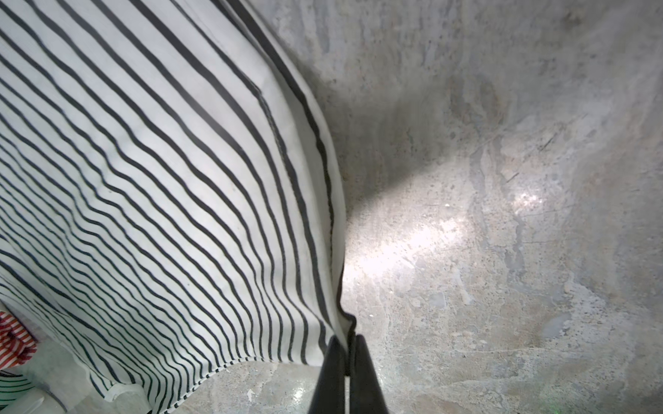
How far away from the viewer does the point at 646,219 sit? 10.0 cm
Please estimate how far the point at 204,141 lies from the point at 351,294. 12.9 cm
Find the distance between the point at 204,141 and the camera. 15.4 cm
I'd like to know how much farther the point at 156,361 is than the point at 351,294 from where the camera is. 15.1 cm
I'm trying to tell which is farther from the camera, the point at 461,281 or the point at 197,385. the point at 197,385
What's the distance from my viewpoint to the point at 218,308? 23.0 cm
